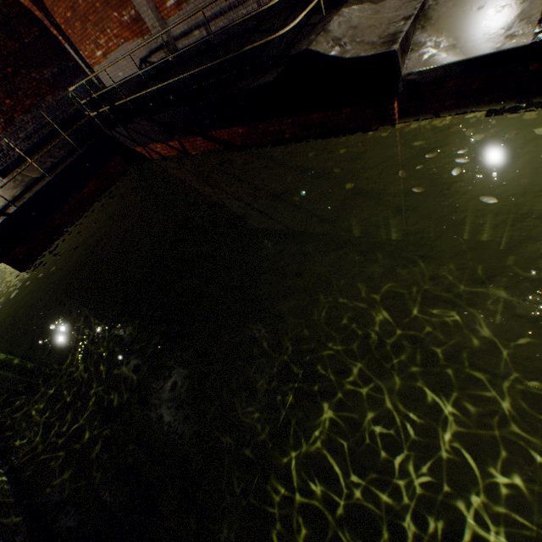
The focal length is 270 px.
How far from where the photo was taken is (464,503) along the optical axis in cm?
461

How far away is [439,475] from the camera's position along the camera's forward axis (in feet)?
16.2

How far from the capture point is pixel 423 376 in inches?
228

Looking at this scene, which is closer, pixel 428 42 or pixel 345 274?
pixel 428 42

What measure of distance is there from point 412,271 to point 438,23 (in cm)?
469

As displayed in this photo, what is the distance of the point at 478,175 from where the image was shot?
4.93 metres

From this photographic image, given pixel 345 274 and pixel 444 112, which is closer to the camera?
pixel 444 112

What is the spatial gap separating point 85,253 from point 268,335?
6.71m

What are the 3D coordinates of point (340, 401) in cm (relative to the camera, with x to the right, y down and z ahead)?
(162, 303, 628)

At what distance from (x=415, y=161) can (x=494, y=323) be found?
12.2ft

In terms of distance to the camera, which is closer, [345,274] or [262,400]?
[262,400]

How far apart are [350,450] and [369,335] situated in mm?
2495

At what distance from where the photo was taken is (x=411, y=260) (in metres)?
6.76

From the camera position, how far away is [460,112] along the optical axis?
4.27 meters

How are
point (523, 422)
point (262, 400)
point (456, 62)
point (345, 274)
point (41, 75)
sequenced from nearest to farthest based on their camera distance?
point (456, 62)
point (523, 422)
point (262, 400)
point (345, 274)
point (41, 75)

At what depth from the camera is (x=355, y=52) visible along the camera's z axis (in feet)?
13.7

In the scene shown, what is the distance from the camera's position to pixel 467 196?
5.34 m

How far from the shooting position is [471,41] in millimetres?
3760

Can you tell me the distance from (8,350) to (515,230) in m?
15.0

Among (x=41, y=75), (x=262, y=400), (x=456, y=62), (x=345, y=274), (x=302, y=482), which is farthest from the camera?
(x=41, y=75)

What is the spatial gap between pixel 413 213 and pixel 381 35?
11.5ft

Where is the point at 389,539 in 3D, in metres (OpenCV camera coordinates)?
(2.06, 4.68, 4.72)

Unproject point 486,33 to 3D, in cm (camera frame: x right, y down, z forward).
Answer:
(293, -323, 369)
